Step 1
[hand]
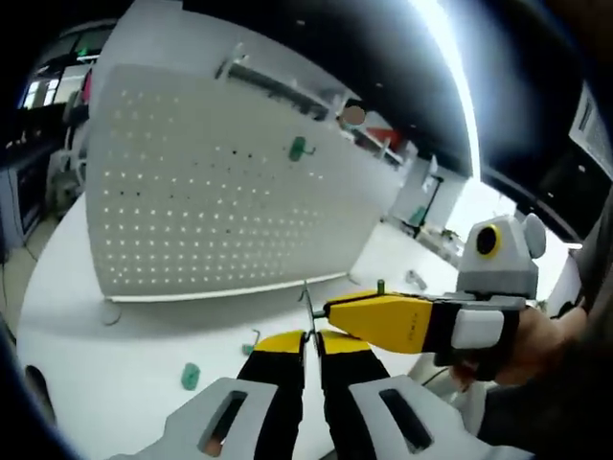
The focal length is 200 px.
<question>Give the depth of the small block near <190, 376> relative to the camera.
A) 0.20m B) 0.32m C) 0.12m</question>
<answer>A) 0.20m</answer>
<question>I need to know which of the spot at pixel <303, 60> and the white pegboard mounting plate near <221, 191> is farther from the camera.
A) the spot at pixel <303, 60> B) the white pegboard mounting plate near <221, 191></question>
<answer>A) the spot at pixel <303, 60></answer>
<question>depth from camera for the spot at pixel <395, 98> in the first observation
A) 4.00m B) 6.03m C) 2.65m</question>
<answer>C) 2.65m</answer>
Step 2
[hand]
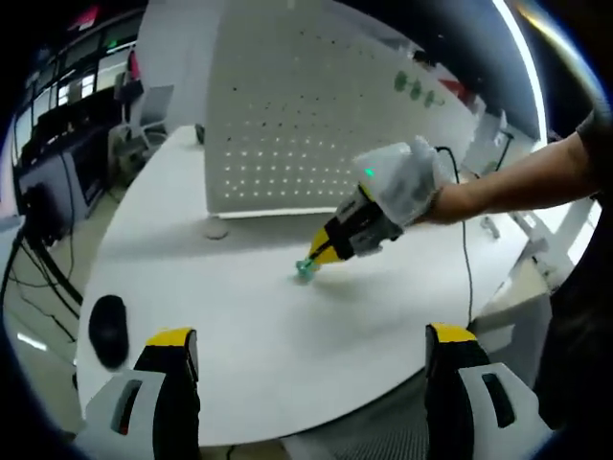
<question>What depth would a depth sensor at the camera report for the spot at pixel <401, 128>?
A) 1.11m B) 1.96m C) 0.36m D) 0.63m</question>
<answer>C) 0.36m</answer>
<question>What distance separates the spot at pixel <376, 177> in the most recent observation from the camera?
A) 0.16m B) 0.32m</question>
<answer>A) 0.16m</answer>
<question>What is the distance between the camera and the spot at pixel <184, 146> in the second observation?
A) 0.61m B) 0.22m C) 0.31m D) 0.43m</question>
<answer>A) 0.61m</answer>
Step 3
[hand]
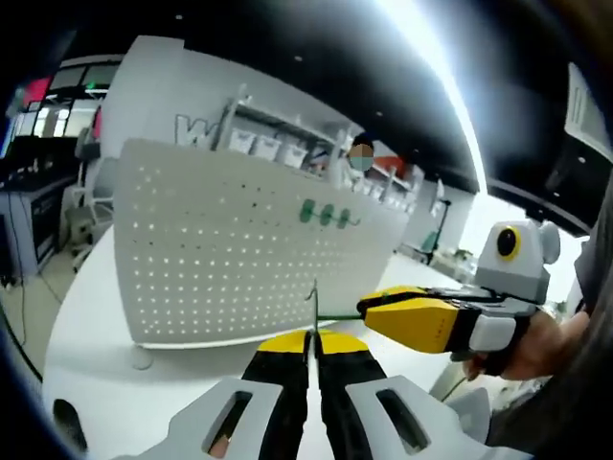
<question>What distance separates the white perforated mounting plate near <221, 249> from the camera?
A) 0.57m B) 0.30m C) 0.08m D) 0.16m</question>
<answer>B) 0.30m</answer>
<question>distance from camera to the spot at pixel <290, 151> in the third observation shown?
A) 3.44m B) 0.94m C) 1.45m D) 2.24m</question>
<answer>D) 2.24m</answer>
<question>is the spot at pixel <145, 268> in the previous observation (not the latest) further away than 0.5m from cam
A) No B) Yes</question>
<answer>A) No</answer>
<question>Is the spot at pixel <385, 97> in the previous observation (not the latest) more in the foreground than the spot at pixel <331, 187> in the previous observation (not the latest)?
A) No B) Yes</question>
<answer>B) Yes</answer>
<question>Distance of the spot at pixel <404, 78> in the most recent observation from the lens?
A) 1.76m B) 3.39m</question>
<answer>A) 1.76m</answer>
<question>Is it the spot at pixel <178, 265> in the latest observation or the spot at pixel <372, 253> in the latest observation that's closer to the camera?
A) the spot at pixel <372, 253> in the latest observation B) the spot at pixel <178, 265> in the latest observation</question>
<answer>B) the spot at pixel <178, 265> in the latest observation</answer>
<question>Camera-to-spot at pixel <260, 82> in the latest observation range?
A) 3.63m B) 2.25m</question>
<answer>B) 2.25m</answer>
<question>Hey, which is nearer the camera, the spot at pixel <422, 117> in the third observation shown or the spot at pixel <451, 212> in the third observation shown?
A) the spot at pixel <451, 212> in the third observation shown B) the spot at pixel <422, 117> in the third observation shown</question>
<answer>B) the spot at pixel <422, 117> in the third observation shown</answer>
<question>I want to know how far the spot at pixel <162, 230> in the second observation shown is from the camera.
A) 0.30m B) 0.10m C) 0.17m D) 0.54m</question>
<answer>A) 0.30m</answer>
